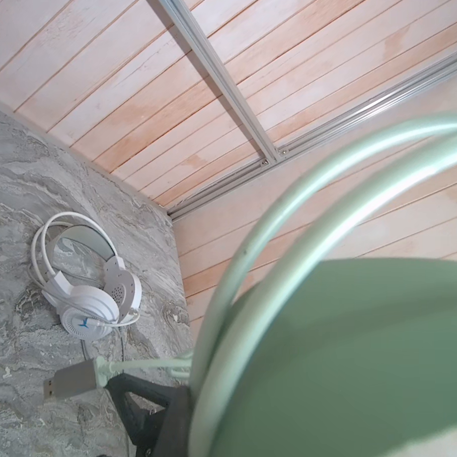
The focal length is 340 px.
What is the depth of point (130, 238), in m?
0.85
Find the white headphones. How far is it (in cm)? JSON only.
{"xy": [93, 309], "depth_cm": 53.3}
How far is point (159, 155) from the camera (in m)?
0.92
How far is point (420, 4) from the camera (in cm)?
72.3
